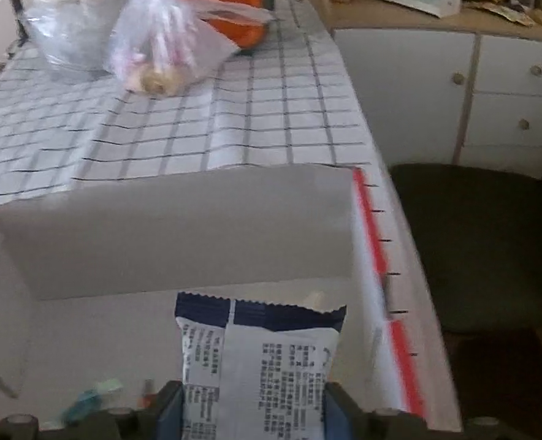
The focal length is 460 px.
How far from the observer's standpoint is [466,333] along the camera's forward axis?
671 millimetres

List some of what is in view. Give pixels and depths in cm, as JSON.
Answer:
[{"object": "blue-and-white snack packet", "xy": [257, 390], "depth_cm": 13.2}]

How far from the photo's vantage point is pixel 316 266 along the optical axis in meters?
0.353

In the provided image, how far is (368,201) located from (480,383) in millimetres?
952

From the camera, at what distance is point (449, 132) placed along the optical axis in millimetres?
915

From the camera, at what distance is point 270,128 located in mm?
539

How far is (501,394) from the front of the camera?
96.9 cm

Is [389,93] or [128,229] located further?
[389,93]

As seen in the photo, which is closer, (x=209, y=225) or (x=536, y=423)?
(x=209, y=225)

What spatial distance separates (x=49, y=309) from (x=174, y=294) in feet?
0.374

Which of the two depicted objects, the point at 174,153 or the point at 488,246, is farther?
the point at 488,246

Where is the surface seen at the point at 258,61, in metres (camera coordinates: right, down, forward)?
(-0.018, -0.251, 0.693)

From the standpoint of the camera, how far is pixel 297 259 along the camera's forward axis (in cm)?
34.7

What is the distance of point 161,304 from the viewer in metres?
0.355

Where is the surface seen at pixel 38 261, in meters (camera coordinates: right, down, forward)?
(-0.187, 0.029, 0.333)

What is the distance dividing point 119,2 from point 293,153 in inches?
16.60

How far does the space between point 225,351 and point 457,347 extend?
109.0 cm

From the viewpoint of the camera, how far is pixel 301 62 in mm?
679
